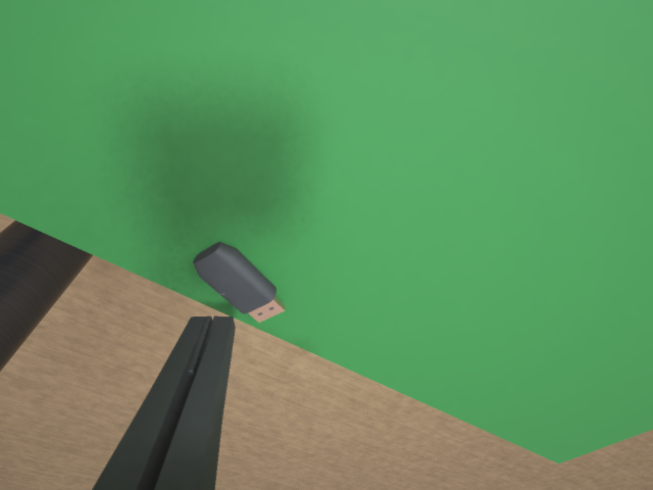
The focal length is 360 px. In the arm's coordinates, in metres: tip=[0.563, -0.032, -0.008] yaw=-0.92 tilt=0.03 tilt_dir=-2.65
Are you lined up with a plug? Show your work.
Plug: at (238, 281)
Where the gripper would land: (223, 291)
Error right in the picture ≈ 0.011 m
Error up in the picture ≈ 0.014 m
Picture right, in the arm's axes = (cos(yaw), sin(yaw)) = (cos(-0.92), sin(-0.92)) = (0.606, -0.796)
Picture up, in the arm's axes = (-sin(yaw), cos(yaw)) = (0.796, 0.606)
Move = error right × picture right + error up × picture up = 0.011 × (0.606, -0.796) + 0.014 × (0.796, 0.606) = (0.018, 0.000) m
New position = tip + move = (0.563, -0.032) + (0.018, 0.000) = (0.581, -0.032) m
Distance to move = √(0.018² + 0.000²) = 0.018 m
Lined up (within 0.02 m)? 0.018 < 0.02, so yes
